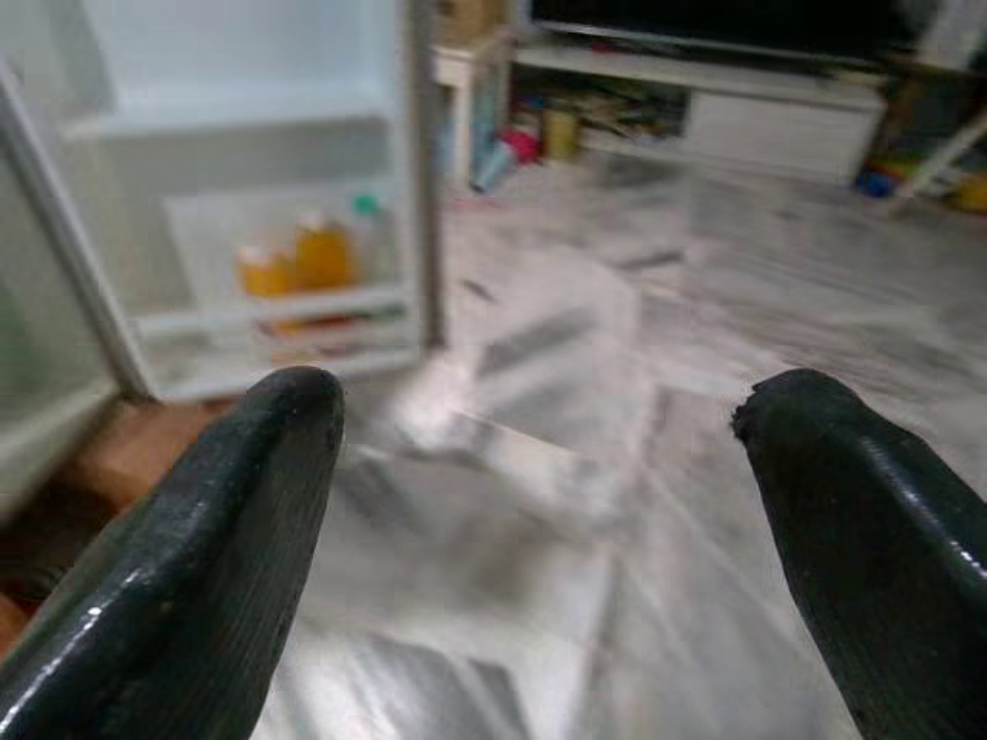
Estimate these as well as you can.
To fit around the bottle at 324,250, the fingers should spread 7.0 centimeters.
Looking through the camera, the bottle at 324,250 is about 80.5 centimeters away.
